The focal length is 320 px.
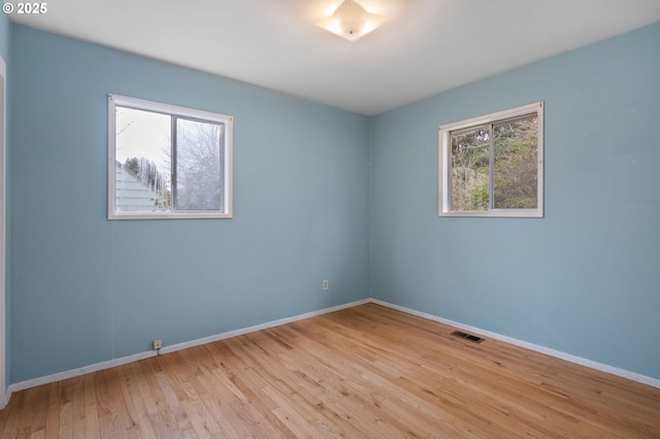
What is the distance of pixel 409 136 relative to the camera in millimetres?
4105

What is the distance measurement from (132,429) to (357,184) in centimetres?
350

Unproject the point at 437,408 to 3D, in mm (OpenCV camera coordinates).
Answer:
(705, 1238, 2105)

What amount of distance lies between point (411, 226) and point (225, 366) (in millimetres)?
2642

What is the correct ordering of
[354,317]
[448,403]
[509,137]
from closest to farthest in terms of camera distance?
1. [448,403]
2. [509,137]
3. [354,317]

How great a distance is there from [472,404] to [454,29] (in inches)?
106

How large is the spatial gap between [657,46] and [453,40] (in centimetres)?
144

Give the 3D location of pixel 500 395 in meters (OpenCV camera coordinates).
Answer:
(1.20, 1.23, 2.26)

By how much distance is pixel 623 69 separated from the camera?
252cm

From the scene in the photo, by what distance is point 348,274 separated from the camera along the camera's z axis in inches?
174

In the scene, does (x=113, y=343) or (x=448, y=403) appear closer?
(x=448, y=403)

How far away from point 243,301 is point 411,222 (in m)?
2.24

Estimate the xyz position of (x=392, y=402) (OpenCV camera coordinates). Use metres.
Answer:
(0.42, 1.24, 2.18)

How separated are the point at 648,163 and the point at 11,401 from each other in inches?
190

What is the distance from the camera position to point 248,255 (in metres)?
3.48

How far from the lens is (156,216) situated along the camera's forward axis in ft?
9.52

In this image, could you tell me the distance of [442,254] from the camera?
377cm

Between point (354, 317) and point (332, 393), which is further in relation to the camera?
point (354, 317)

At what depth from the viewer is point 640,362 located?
2438 millimetres

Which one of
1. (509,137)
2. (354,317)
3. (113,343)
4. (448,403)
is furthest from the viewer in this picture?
(354,317)

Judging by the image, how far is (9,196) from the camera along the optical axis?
2275 millimetres

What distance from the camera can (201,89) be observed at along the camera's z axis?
317 cm

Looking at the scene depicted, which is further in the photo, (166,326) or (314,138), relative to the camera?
(314,138)
